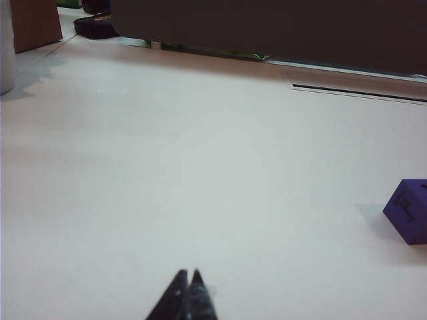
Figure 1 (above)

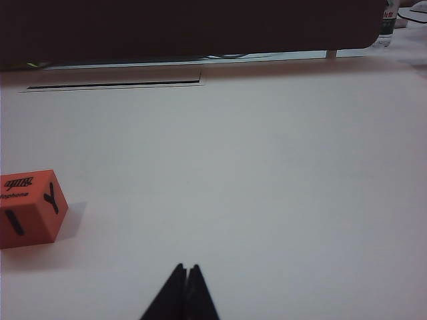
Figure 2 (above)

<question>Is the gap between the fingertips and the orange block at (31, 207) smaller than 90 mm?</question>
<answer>No</answer>
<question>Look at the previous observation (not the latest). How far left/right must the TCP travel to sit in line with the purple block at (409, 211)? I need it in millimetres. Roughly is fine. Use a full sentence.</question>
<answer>To line the gripper up with the purple block at (409, 211), it needs to move 211 mm to the right.</answer>
